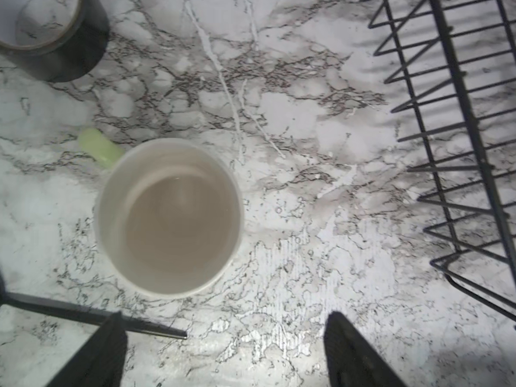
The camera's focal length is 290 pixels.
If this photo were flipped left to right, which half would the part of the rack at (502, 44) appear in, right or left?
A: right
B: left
B

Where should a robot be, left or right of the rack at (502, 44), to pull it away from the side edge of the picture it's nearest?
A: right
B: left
B

